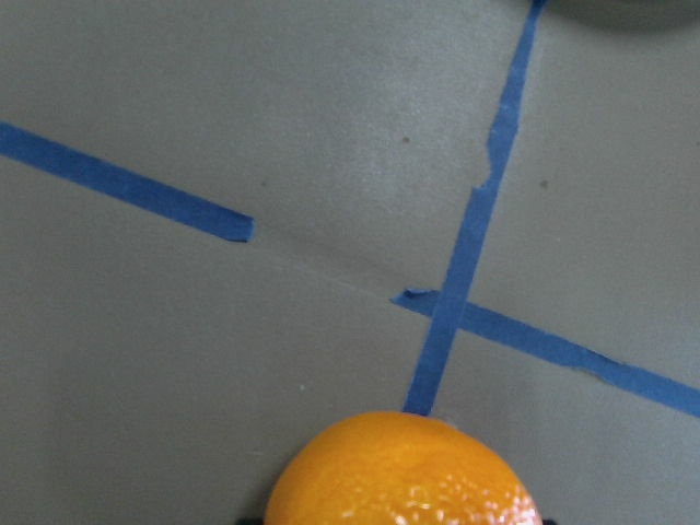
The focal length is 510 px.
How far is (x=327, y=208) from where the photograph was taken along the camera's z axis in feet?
0.556

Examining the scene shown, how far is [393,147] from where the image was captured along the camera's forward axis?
17.7 centimetres

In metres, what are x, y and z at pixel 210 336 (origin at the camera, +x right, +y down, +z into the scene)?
(-0.044, 0.023, 0.157)

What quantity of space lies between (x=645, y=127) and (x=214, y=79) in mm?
164

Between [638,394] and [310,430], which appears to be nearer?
[310,430]

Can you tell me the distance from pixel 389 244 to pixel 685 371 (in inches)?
4.77

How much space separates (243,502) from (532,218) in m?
0.136

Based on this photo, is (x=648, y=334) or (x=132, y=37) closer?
(x=132, y=37)

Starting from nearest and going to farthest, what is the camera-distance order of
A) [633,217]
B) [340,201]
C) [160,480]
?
[160,480], [340,201], [633,217]

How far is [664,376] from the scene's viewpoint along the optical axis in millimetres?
185

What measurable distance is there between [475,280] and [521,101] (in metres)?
0.071

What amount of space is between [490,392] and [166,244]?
117 mm

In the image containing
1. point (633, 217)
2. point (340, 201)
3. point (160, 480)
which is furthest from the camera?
point (633, 217)

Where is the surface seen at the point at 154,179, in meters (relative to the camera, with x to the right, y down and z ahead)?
(-0.062, -0.026, 0.160)

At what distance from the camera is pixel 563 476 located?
0.172 metres

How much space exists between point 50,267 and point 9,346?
0.025 meters

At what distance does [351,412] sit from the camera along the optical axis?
16.2 centimetres

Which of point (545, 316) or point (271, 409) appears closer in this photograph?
point (271, 409)

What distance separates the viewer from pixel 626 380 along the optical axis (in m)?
0.182

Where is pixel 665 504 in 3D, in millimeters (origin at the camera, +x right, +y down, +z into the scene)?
(111, 87, 178)

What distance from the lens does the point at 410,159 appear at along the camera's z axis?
0.583 feet

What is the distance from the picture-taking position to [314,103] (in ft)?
0.570

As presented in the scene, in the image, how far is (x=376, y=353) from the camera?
0.166 metres
